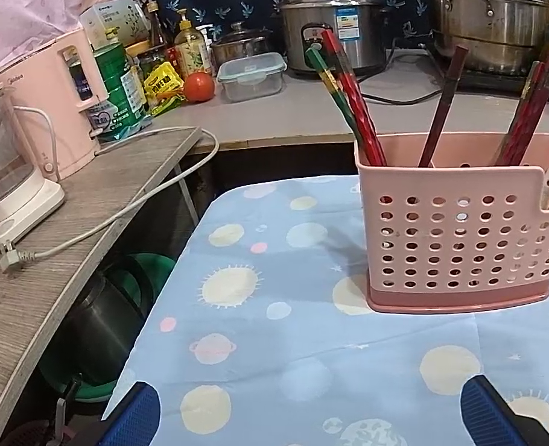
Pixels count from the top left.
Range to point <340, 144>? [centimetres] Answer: Roughly 58.1 cm from the viewpoint.
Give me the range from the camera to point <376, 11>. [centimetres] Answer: It's about 72.7 cm away.
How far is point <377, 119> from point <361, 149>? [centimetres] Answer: Roughly 34.3 cm.
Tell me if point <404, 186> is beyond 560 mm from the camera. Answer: No.
